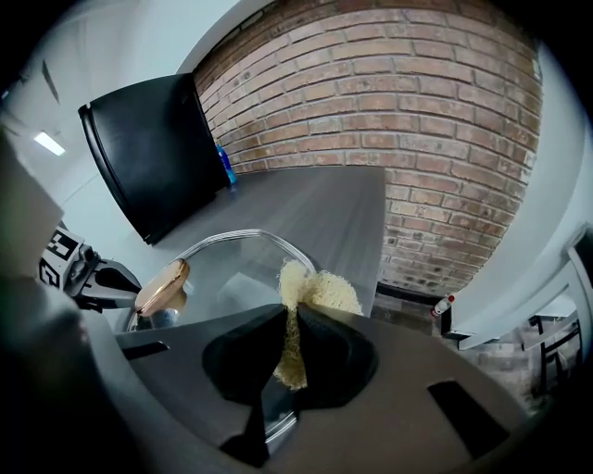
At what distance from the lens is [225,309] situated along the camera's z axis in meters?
0.145

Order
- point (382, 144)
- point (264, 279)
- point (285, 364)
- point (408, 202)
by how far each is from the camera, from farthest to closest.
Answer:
point (408, 202) → point (382, 144) → point (264, 279) → point (285, 364)

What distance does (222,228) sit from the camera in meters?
0.297

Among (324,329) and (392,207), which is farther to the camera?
(392,207)

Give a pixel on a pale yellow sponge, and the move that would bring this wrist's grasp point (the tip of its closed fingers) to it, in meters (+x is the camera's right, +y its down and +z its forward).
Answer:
(320,288), offset (0.027, -0.008, 0.005)

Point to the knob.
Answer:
[162, 286]

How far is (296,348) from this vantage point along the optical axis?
99 mm

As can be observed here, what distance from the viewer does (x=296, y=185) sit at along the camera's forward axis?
1.295 feet

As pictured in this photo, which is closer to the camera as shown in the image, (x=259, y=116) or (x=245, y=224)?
(x=245, y=224)

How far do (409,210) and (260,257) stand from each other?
0.548m

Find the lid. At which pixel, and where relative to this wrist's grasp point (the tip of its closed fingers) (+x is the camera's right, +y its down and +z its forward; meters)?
(223, 269), offset (-0.103, 0.001, 0.089)

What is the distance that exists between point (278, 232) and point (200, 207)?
1.328 feet

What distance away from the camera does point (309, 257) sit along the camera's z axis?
0.182 m

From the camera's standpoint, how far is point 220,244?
247mm

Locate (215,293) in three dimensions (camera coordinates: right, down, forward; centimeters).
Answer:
(-10.8, 7.9, 16.5)

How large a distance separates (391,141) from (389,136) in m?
0.016

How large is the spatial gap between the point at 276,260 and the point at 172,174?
0.449m

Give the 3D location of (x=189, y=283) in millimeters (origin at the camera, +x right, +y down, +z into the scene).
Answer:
(-171, 80, 185)

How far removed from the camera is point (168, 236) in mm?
347

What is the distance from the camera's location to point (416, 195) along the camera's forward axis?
15.48 inches
